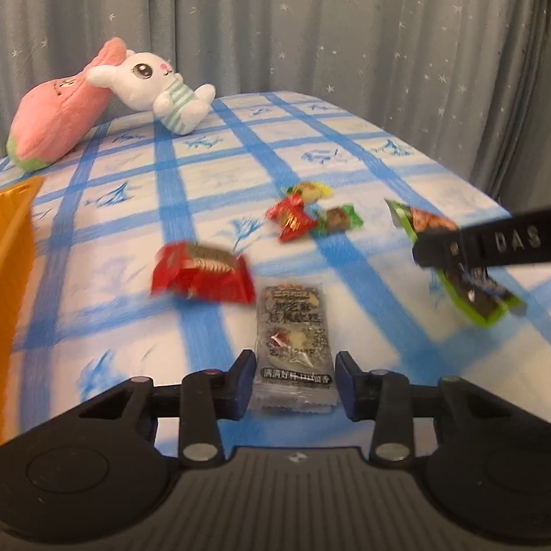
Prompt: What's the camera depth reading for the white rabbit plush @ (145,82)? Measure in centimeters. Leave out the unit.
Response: 35.0

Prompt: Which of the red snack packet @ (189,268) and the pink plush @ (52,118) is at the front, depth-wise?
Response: red snack packet

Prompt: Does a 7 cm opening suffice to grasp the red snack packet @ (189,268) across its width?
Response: Yes.

